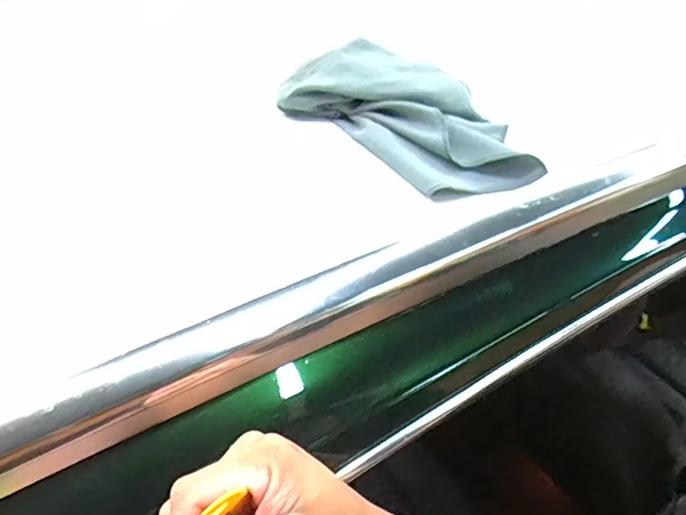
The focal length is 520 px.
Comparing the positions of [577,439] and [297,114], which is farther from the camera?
[577,439]

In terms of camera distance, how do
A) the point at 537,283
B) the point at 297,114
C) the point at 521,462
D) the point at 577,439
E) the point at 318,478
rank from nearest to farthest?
the point at 318,478 < the point at 537,283 < the point at 297,114 < the point at 577,439 < the point at 521,462

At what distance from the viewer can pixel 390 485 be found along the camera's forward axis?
4.367ft

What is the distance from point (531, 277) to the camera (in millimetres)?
388

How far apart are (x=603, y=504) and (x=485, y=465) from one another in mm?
271

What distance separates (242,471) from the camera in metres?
0.223

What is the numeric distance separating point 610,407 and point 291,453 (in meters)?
0.968

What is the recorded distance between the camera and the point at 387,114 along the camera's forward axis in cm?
48.7

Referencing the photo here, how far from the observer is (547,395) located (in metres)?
1.082

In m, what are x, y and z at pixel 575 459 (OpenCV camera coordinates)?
(0.519, 0.449, 1.165)

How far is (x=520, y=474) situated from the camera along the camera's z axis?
4.119 ft

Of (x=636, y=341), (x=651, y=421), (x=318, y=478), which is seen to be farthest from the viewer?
(x=636, y=341)

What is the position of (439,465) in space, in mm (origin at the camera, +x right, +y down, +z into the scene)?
(240, 519, 1305)

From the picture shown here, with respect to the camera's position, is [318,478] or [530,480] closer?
[318,478]

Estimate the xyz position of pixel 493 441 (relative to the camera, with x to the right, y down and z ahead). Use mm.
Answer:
(356, 432, 1231)

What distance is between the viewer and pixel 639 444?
105.5cm

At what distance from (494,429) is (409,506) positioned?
1.063 feet

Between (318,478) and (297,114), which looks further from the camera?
(297,114)

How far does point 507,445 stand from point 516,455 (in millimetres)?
42

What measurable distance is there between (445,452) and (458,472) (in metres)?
0.062

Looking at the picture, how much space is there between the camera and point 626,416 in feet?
3.310

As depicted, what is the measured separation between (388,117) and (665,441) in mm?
926

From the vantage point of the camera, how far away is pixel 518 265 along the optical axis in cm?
38.3
